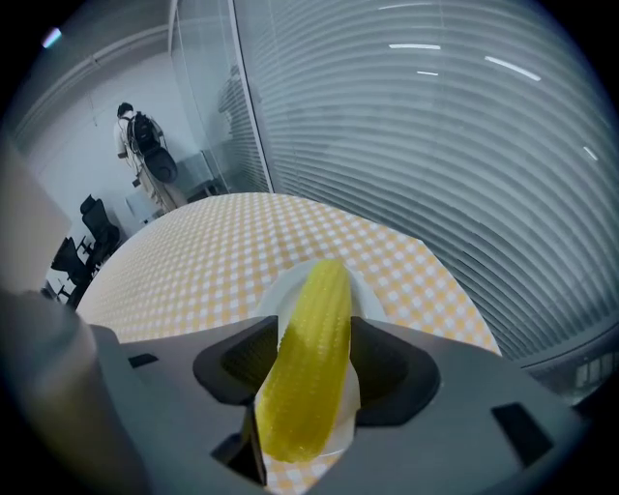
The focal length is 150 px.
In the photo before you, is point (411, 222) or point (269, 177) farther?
point (269, 177)

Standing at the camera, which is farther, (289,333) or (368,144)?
(368,144)

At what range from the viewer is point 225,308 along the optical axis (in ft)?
0.47

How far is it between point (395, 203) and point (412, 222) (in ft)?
0.17

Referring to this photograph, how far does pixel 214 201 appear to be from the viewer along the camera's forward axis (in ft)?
1.14

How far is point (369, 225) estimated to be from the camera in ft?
0.68

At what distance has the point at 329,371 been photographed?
0.235ft

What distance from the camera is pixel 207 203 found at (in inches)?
13.55

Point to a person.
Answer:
(134, 131)

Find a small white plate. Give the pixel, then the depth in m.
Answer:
(366, 301), 0.125 m

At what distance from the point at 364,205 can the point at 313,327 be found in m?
0.31

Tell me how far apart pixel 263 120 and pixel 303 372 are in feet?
1.95

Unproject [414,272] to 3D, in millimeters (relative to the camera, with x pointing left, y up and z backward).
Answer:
(-117, -28, -143)

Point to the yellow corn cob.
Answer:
(309, 358)

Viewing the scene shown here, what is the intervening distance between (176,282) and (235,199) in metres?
0.24

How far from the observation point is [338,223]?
22.2cm

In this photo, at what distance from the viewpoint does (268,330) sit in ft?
0.27

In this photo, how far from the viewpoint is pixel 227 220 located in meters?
0.27

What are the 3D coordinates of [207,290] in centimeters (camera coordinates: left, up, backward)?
(13.1, -5.5, -16.0)

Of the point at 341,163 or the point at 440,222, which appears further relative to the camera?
the point at 341,163
